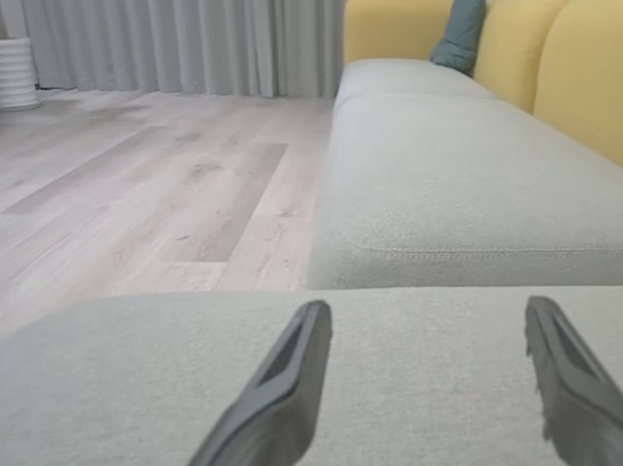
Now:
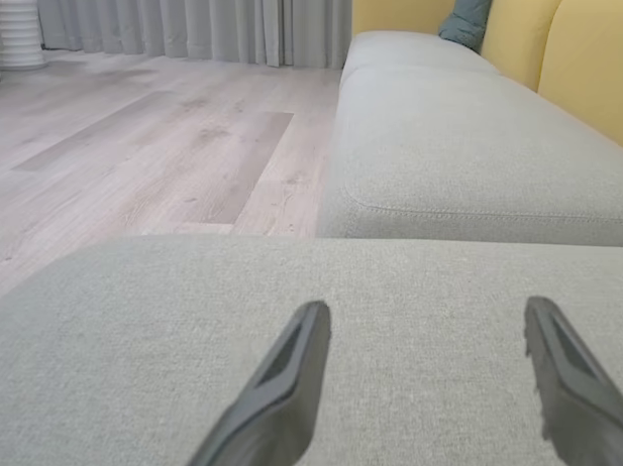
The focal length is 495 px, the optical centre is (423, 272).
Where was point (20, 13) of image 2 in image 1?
[13, 54]
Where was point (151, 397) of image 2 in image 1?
out of view
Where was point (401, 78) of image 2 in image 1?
[394, 107]
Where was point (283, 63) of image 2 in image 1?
[277, 93]
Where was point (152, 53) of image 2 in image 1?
[146, 89]
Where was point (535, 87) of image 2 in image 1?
[531, 109]
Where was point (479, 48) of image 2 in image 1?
[471, 72]
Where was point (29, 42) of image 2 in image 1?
[23, 83]
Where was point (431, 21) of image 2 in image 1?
[422, 47]
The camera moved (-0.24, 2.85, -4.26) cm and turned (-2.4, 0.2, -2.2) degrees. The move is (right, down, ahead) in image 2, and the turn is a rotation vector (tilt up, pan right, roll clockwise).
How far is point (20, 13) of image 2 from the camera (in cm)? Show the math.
Match in image 1: (13, 54)
Lens distortion: too large to triangulate
Estimated depth ≈ 251.2 cm
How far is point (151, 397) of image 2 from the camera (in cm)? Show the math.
Match in image 1: out of view, so can't triangulate
Estimated depth ≈ 26.4 cm
